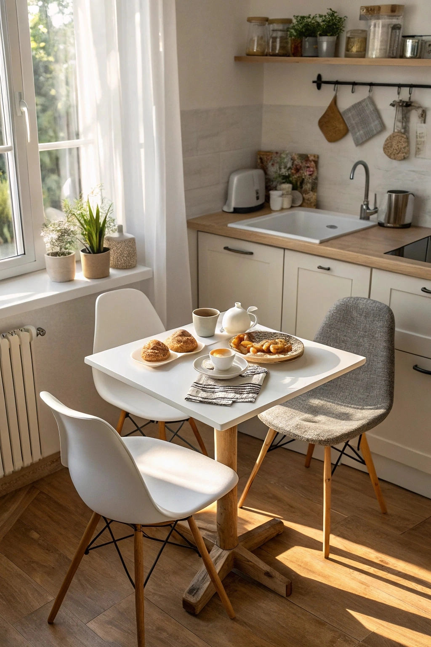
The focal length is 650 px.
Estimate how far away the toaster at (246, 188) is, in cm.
342.2
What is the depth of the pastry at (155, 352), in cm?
210.9
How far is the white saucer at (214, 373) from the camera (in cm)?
202.3
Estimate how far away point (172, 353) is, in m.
2.16
